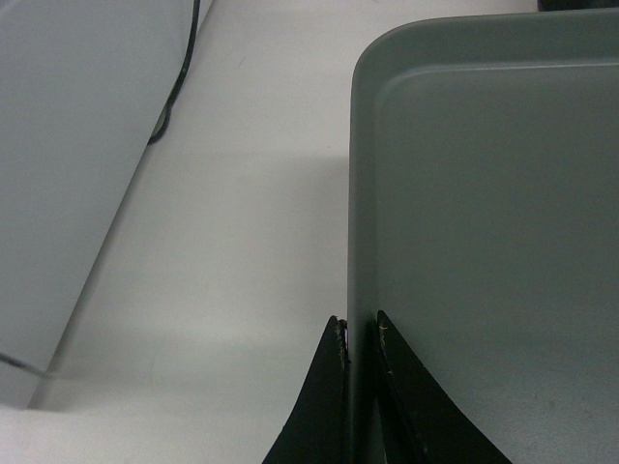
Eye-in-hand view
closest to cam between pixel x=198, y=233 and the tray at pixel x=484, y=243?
tray at pixel x=484, y=243
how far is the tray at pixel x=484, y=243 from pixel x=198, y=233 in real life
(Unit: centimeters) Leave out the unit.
16.3
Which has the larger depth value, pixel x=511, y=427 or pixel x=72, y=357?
pixel x=72, y=357
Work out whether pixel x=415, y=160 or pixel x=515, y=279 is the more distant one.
pixel x=415, y=160
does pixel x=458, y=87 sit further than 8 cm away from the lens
Yep
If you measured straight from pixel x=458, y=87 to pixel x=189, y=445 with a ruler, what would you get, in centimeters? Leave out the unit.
17.9
